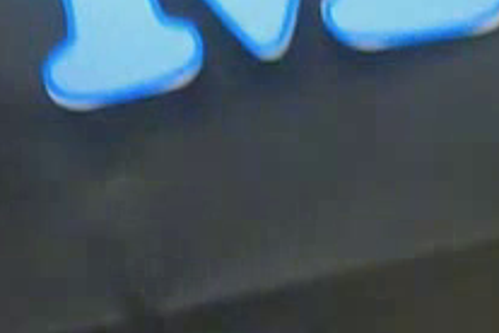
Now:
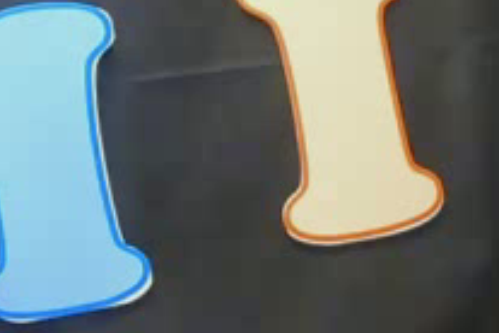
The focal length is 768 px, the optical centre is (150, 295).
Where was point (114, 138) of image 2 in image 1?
out of view
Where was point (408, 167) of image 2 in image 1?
out of view
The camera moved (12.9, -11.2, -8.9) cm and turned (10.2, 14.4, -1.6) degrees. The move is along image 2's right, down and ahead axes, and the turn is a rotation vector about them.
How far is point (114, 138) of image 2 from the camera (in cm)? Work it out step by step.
Same point in image 1: out of view, so can't triangulate
Estimated depth: about 58.5 cm
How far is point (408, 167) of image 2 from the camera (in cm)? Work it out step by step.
Same point in image 1: out of view, so can't triangulate
Estimated depth: about 62.5 cm
